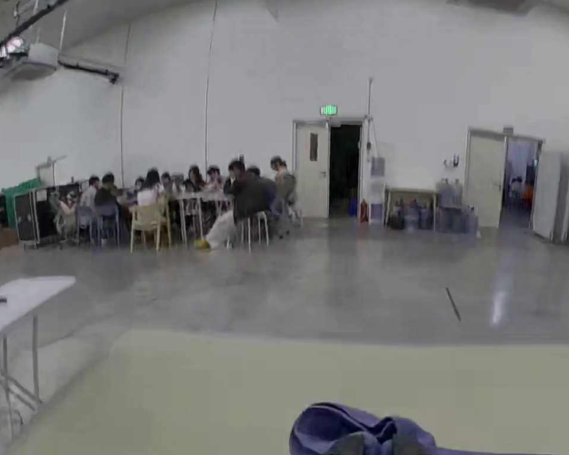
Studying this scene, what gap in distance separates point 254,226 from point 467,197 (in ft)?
14.245

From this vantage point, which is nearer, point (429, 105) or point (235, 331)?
point (235, 331)

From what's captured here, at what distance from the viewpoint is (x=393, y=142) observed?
646.4 centimetres

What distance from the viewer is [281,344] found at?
1.060m

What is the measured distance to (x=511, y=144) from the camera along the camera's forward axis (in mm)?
6306

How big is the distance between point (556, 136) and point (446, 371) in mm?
7390

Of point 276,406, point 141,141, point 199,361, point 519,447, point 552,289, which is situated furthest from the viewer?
point 141,141

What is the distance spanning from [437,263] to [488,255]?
3.201 ft

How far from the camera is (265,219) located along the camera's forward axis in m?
5.112

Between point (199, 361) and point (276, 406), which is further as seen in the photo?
point (199, 361)

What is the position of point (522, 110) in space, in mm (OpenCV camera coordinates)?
(4668, -2734, 5595)

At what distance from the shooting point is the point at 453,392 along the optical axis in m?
0.703

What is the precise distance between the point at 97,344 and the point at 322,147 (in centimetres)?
574.1

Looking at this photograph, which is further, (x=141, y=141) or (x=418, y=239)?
(x=141, y=141)

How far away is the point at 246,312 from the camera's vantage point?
101.61 inches

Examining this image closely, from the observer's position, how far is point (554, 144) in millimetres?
5477

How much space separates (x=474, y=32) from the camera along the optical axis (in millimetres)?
5600

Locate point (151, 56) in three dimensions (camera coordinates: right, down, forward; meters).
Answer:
(-3.400, -4.166, 7.398)

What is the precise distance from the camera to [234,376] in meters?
0.886

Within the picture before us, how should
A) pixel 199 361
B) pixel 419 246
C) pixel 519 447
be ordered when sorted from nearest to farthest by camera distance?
pixel 519 447 < pixel 199 361 < pixel 419 246

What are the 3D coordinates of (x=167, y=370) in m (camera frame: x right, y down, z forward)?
(-0.374, 0.405, 0.935)

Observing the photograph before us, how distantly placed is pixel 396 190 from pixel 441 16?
12.912ft

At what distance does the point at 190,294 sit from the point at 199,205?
229.5 centimetres
